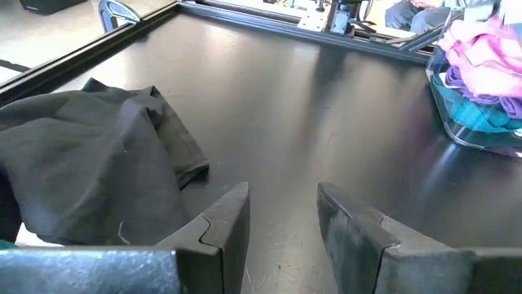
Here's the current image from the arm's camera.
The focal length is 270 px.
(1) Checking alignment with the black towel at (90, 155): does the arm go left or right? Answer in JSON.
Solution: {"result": "left"}
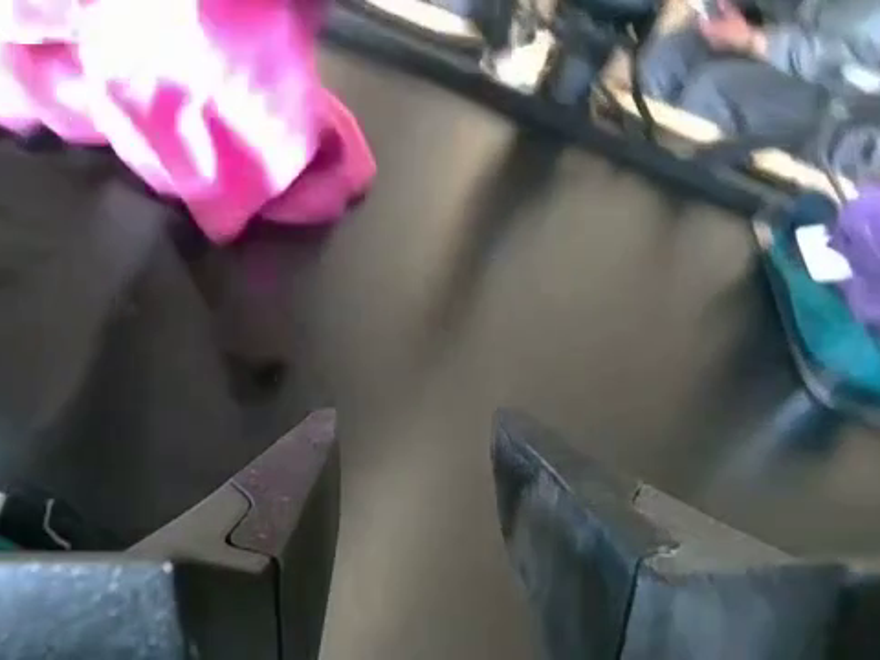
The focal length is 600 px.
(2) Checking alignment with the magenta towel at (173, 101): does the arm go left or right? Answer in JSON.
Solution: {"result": "left"}
